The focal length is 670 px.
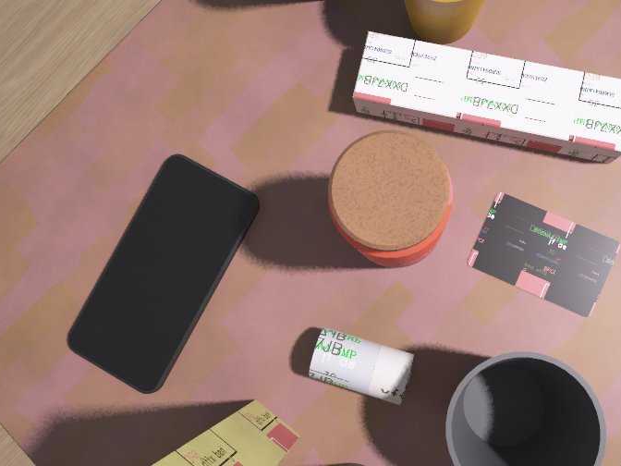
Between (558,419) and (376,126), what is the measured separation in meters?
0.222

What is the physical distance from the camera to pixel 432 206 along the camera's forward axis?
0.312m

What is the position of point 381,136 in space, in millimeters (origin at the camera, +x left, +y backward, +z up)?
(-34, -319, 46)

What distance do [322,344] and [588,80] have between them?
0.763 feet

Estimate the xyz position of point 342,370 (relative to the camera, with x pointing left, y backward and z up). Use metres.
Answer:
(-0.020, -0.414, -0.085)

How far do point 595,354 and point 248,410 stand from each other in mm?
225

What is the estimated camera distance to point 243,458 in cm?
34.6

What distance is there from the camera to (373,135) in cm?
32.0

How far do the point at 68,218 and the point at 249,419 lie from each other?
200 millimetres

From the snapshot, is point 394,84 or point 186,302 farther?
point 186,302

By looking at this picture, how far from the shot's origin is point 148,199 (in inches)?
18.50

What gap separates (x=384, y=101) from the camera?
0.423m

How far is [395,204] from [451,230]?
0.460 ft

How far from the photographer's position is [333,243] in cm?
45.5

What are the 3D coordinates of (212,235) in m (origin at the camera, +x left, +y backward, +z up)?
(0.067, -0.460, -0.002)

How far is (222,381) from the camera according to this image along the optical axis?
1.502ft

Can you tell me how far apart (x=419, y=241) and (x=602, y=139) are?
166mm

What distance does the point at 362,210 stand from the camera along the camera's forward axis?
317mm

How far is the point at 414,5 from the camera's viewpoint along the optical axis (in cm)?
39.7
